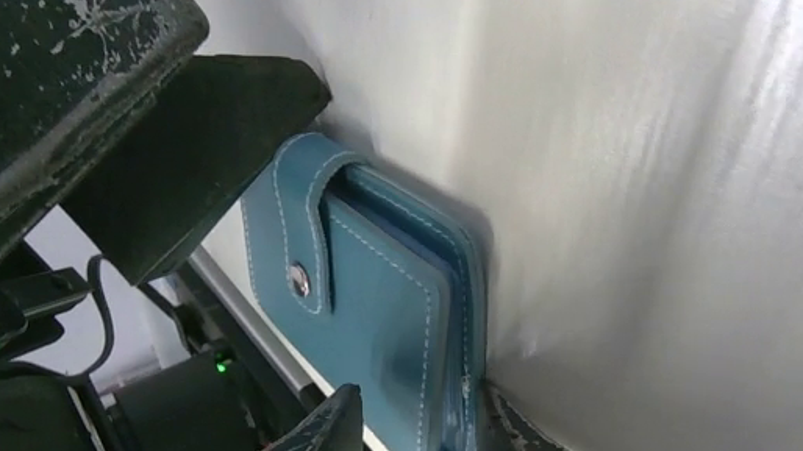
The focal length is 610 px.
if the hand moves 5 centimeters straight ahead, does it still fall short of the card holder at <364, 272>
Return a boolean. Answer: False
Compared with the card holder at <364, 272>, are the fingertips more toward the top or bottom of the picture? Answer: Bottom.
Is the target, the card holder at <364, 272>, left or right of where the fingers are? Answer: Left.
